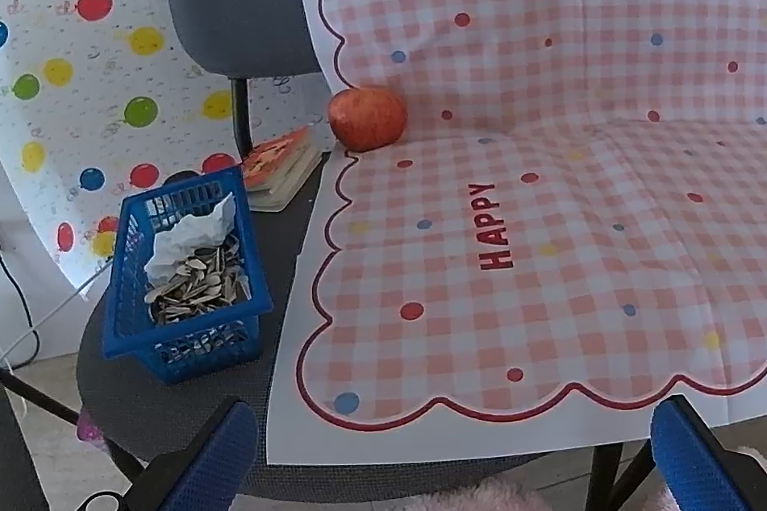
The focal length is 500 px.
Was the camera aimed too far left to have the blue basket at [220, 332] centred? Format: JSON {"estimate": "no"}
Which half of the frame is the better place to drop a tool that must not touch the blue basket at [220, 332], left or right? Format: JSON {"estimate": "right"}
